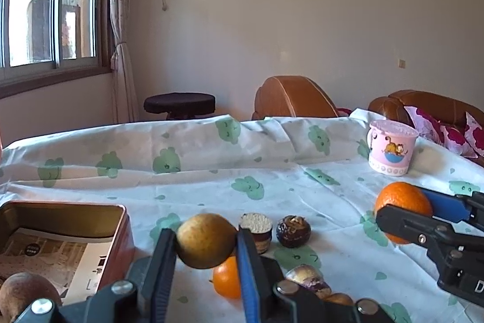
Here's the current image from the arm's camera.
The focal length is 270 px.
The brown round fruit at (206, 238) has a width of 25 millimetres.
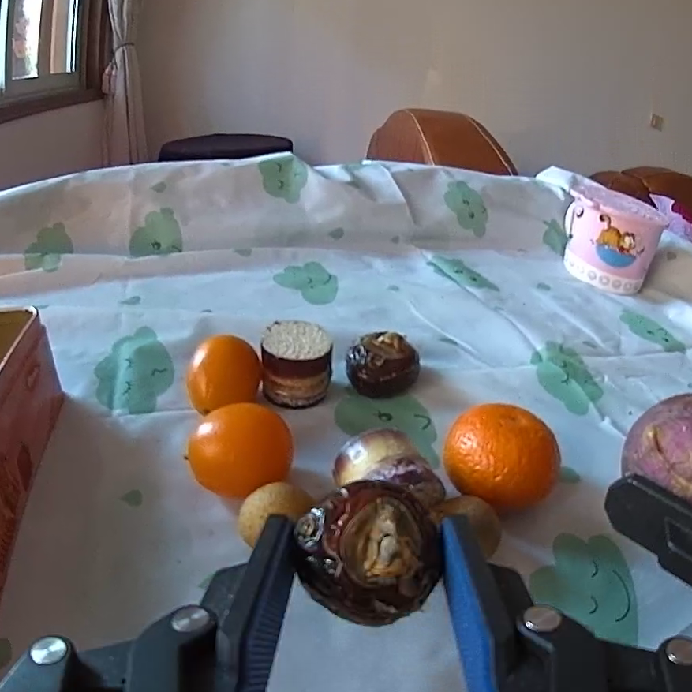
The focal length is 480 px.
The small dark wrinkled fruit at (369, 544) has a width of 34 millimetres.
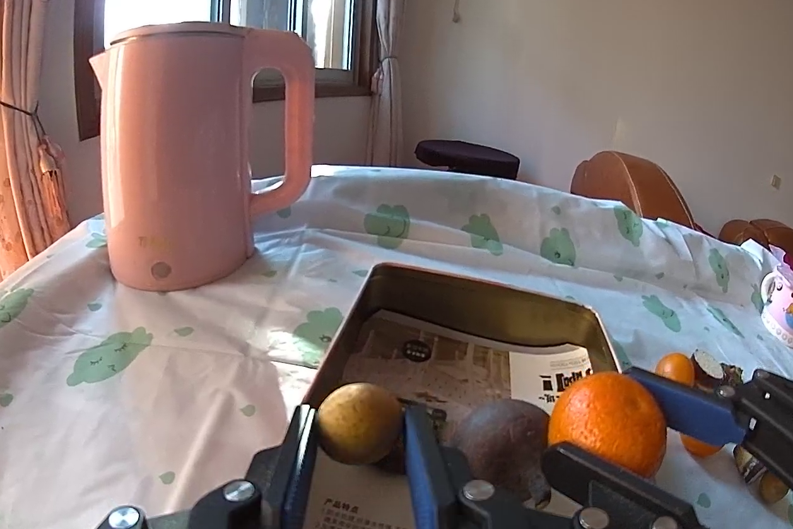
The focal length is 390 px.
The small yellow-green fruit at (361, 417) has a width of 25 millimetres.
